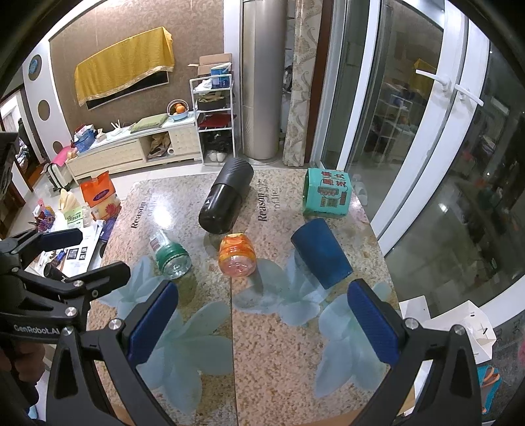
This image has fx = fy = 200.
(1) I need the width of the black cylinder at (221, 207).
Solution: It's about 7.2 centimetres across.
(2) Can you measure the teal box at (327, 191) to the black cylinder at (221, 207)?
Solution: About 20.6 centimetres apart.
